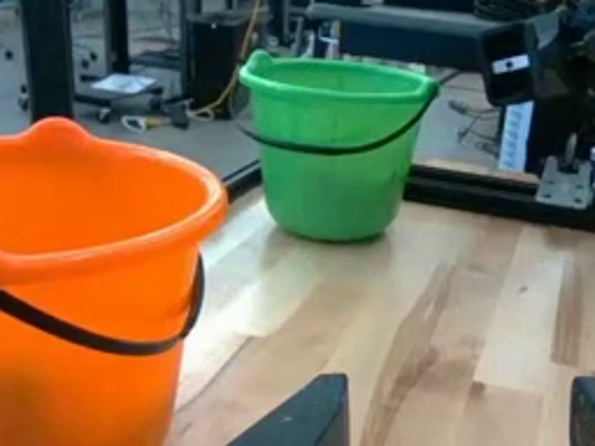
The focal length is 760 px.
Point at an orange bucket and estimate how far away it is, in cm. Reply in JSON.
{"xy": [45, 224], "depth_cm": 38.3}
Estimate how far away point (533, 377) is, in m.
0.476
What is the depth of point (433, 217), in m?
0.743
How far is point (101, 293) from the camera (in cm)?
26.4
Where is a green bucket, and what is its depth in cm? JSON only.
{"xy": [338, 108], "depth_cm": 56.9}
